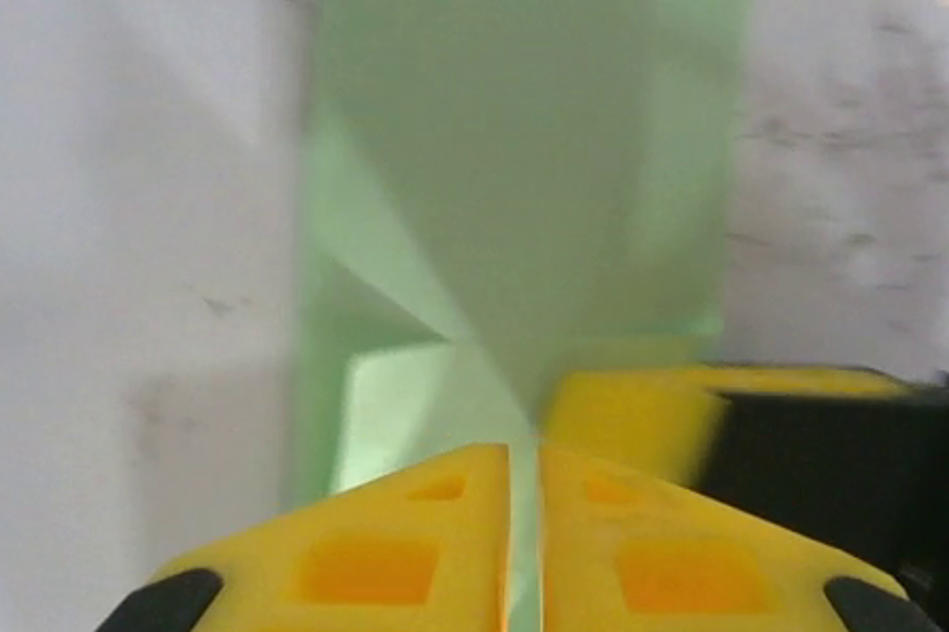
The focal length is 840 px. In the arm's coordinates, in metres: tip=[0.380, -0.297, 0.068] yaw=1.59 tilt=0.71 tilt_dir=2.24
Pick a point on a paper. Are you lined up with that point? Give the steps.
Paper: at (520, 43)
Where the gripper would land if lowered vertically: (337, 372)
Offset right in the picture ≈ 0.035 m
Offset up in the picture ≈ 0.057 m
Picture right, in the arm's axes = (cos(yaw), sin(yaw)) = (cos(1.59), sin(1.59)) = (-0.019, 1.000)
Picture up, in the arm's axes = (-sin(yaw), cos(yaw)) = (-1.000, -0.019)
Move = offset right × picture right + offset up × picture up = 0.035 × (-0.019, 1.000) + 0.057 × (-1.000, -0.019) = (-0.058, 0.034) m
Target = tip + move = (0.380, -0.297) + (-0.058, 0.034) = (0.322, -0.263) m
Distance to move = √((-0.058)² + 0.034²) = 0.067 m
Lined up (within 0.02 m)? 0.067 ≥ 0.02, so no
